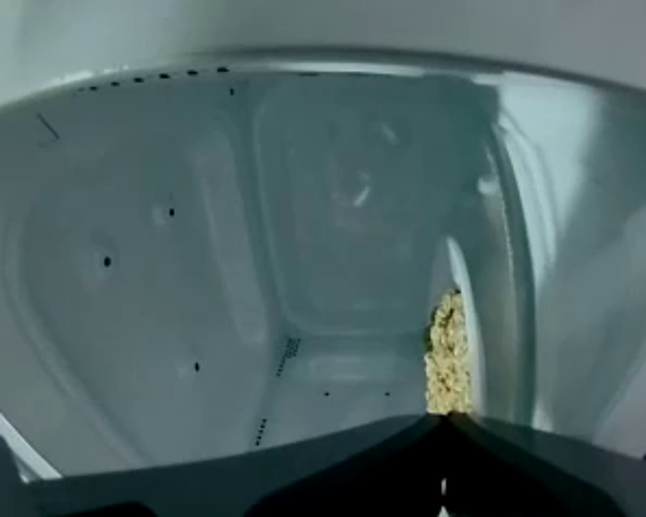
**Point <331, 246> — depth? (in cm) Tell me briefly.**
Estimated at 33.9cm.

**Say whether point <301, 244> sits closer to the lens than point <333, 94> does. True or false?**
False.

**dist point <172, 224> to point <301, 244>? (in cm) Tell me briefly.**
Estimated: 13.1cm.

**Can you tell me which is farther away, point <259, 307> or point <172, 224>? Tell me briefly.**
I'd go with point <259, 307>.

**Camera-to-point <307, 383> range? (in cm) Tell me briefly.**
The camera is 36.8cm from point <307, 383>.

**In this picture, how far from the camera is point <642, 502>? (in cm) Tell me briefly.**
It's about 3.4cm away.

